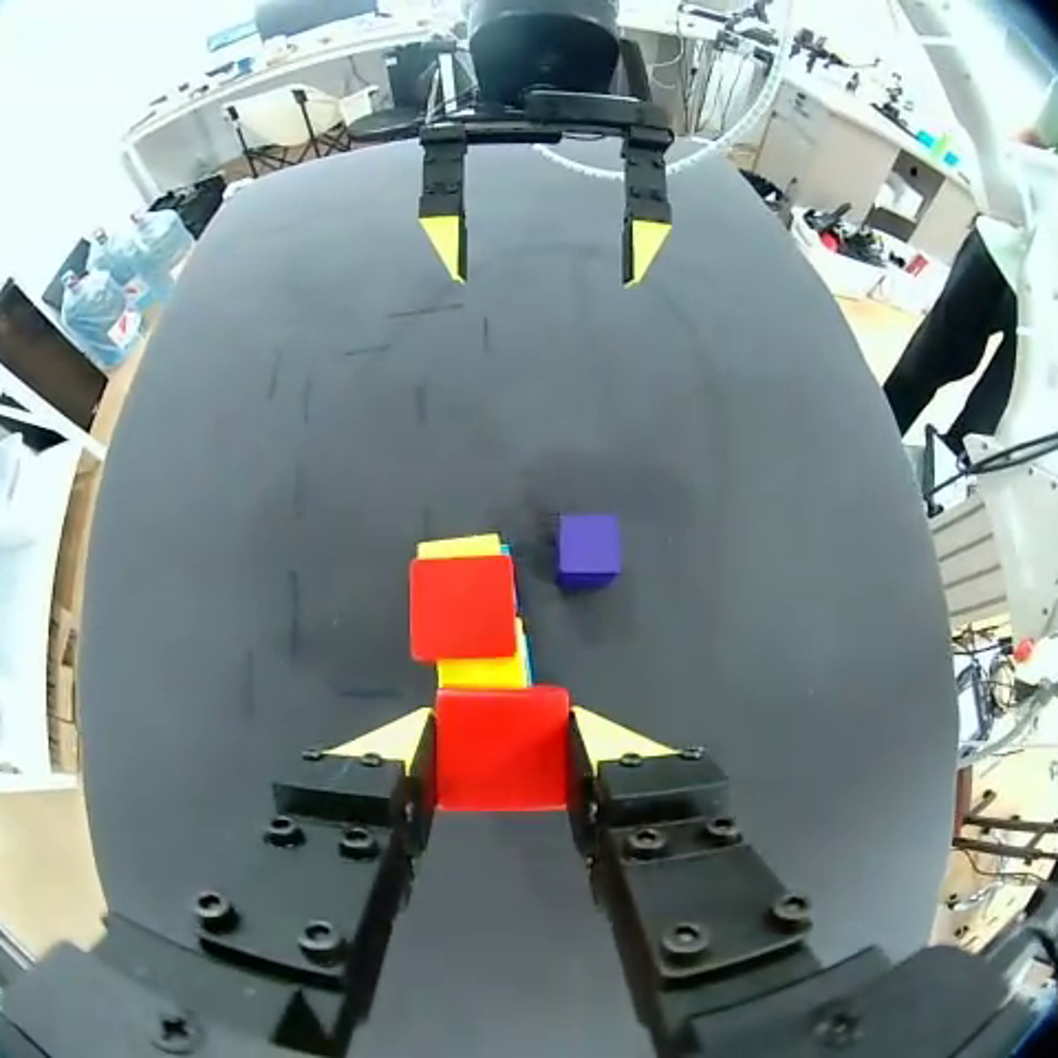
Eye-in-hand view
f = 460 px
Does the placed red cube stretch wider than 6 centimeters?
=> No
